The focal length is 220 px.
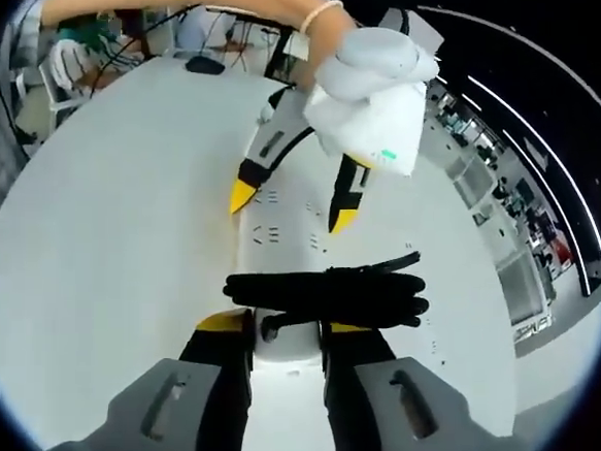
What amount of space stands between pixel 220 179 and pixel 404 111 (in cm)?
21.3

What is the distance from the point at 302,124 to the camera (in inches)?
5.86

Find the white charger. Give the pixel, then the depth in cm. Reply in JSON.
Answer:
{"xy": [288, 333], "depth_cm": 10.6}

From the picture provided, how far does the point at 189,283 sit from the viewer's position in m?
0.166

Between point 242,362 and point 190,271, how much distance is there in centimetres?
12.9

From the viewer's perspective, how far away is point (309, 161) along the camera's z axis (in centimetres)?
34.3

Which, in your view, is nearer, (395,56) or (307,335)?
(395,56)

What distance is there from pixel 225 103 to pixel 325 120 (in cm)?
33.0

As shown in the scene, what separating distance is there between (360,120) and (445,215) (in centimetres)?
56.6

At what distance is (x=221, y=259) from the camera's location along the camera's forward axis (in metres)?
0.193

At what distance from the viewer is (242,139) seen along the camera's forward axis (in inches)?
11.90

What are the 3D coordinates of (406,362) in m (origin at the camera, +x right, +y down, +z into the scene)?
(0.038, 0.049, 0.060)

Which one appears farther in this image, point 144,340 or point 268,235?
point 268,235

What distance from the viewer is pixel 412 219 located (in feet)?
1.305

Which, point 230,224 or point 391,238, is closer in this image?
point 230,224

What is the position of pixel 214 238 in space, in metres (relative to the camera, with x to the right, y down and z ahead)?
(-0.083, 0.014, 0.201)

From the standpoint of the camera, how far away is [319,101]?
0.341ft

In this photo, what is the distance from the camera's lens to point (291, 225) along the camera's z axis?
0.704ft

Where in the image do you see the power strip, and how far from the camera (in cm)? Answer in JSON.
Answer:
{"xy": [288, 234], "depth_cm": 20.6}
